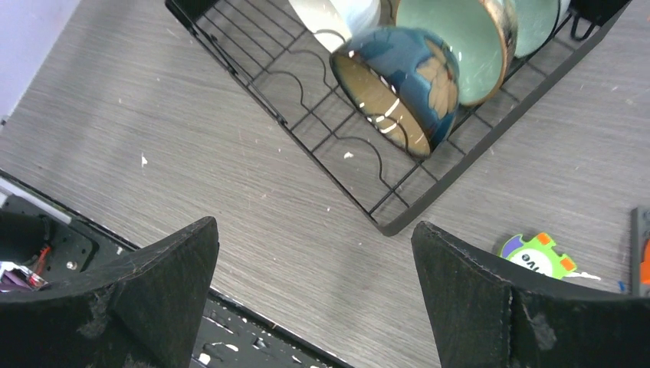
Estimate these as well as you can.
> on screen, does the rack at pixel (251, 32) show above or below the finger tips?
Above.
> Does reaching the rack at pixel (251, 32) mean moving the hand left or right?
Left.
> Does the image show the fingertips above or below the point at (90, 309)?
Above.
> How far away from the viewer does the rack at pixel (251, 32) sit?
About 45.0 cm.
